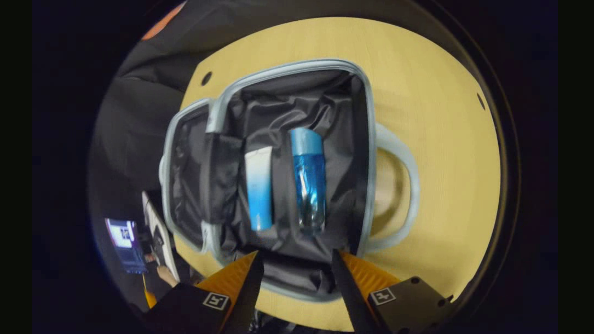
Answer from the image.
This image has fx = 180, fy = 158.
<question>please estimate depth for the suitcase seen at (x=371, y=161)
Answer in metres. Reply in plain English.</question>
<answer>The camera is separated from the suitcase seen at (x=371, y=161) by 0.174 m.</answer>
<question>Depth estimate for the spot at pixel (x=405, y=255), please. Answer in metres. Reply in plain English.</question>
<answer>Looking through the camera, the spot at pixel (x=405, y=255) is about 0.214 m away.</answer>
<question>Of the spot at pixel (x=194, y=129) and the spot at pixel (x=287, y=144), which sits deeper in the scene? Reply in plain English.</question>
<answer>Of the pair the spot at pixel (x=194, y=129) and the spot at pixel (x=287, y=144), the one farther out is the spot at pixel (x=194, y=129).</answer>
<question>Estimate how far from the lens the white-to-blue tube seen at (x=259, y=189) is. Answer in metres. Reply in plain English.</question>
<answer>The white-to-blue tube seen at (x=259, y=189) appears at a camera distance of 0.261 m.</answer>
